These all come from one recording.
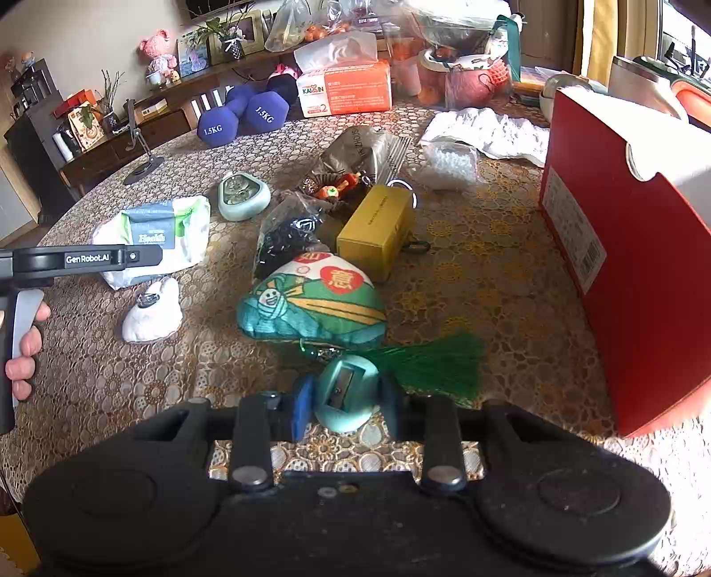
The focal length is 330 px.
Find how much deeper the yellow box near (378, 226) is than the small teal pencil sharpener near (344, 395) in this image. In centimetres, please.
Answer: About 7.7cm further away.
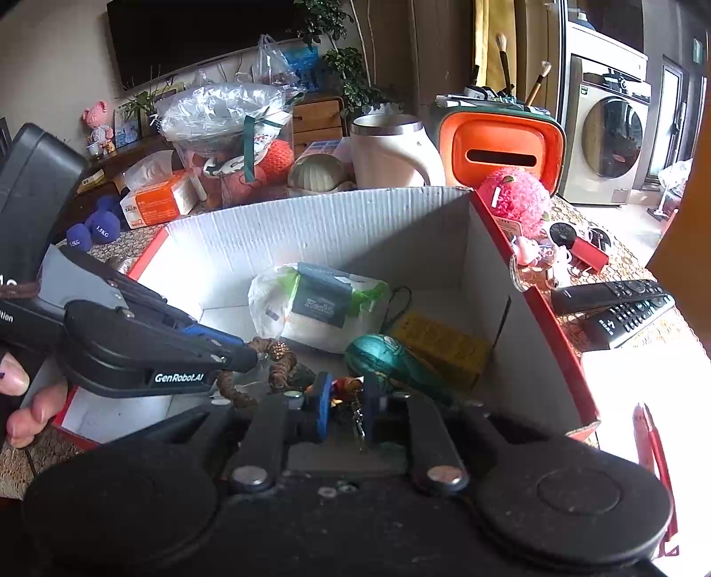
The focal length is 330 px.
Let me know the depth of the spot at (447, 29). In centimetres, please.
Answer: About 107.3cm.
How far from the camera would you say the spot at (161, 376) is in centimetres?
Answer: About 12.2cm.
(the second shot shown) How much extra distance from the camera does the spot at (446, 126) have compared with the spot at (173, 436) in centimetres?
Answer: By about 29.3cm.
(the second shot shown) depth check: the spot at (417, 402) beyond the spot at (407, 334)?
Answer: no
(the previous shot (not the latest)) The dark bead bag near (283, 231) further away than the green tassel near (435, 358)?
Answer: yes
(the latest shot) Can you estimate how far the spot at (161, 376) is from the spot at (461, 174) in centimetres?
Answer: Around 42.0cm, point to point.
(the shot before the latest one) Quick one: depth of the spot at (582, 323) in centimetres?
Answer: The camera is 17.3cm from the spot at (582, 323).
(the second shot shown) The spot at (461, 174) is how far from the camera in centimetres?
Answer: I'd say 40.6cm.
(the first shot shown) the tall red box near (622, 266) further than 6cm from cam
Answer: yes
